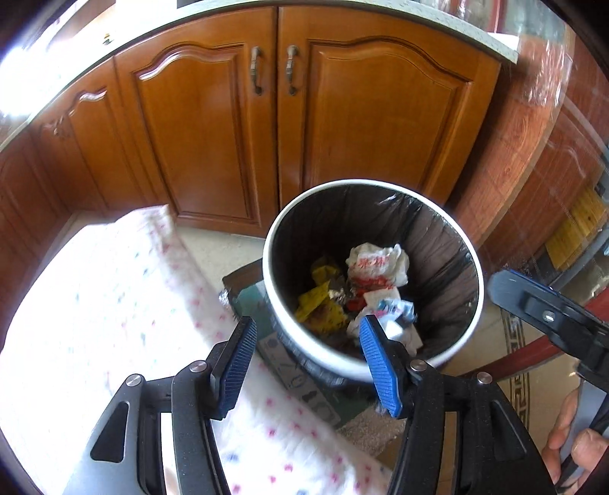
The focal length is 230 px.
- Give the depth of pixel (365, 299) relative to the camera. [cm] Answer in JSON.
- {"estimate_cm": 26.6}
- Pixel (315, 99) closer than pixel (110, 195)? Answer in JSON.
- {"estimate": true}
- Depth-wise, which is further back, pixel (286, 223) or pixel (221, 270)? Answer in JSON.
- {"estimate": "pixel (221, 270)"}
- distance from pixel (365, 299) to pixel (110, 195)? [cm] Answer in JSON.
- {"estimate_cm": 103.5}
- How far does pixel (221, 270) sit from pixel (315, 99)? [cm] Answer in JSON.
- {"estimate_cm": 61.9}
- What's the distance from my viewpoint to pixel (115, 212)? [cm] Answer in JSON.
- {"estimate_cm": 79.0}
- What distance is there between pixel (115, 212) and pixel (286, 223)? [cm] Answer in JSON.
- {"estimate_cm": 102.8}
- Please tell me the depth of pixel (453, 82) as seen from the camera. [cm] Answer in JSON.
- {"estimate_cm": 28.0}
